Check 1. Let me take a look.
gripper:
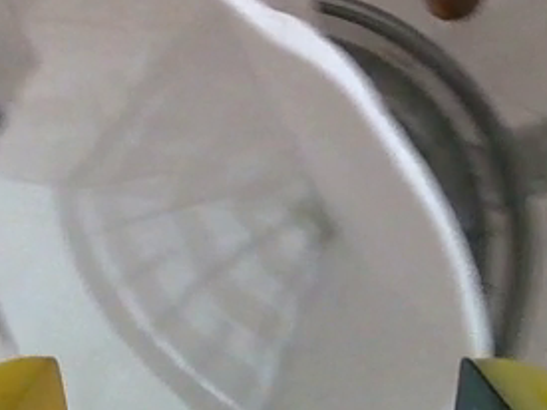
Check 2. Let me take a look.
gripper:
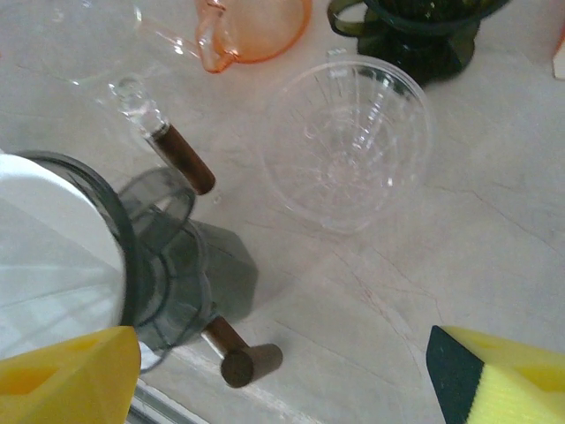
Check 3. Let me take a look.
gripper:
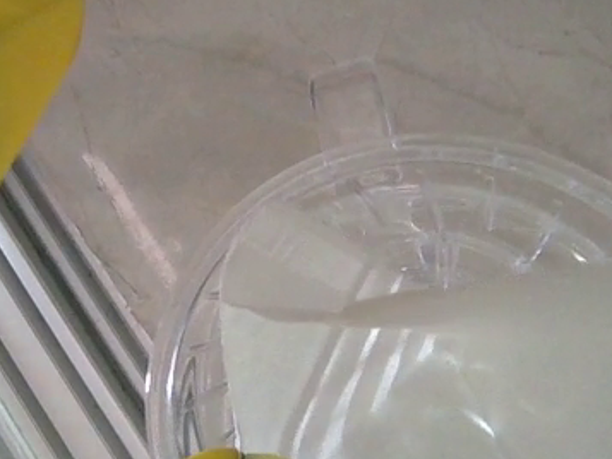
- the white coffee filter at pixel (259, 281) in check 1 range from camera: 20 cm
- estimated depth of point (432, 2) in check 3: 30 cm
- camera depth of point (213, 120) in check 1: 18 cm
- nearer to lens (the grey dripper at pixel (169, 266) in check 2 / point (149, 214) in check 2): Point (149, 214) in check 2
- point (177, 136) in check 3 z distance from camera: 32 cm
